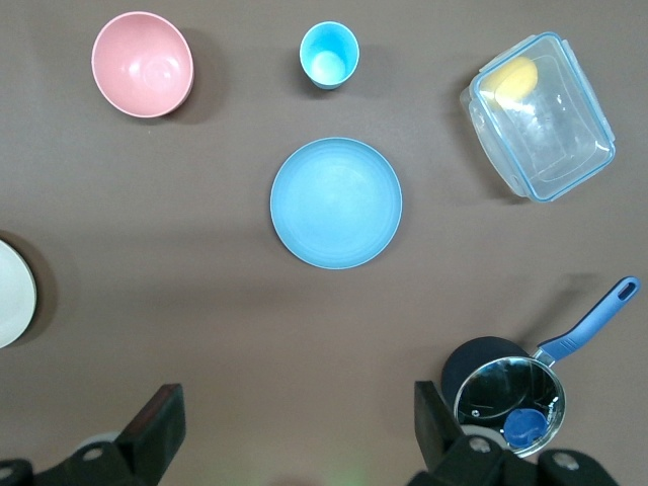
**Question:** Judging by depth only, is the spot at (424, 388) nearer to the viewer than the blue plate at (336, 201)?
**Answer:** Yes

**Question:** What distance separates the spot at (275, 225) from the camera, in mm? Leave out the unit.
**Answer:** 607

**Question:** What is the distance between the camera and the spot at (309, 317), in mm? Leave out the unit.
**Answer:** 649

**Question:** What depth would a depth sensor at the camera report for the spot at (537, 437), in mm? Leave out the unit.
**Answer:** 580

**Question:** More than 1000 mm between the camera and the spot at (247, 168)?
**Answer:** No

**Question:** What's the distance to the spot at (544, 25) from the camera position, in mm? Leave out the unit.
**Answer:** 572

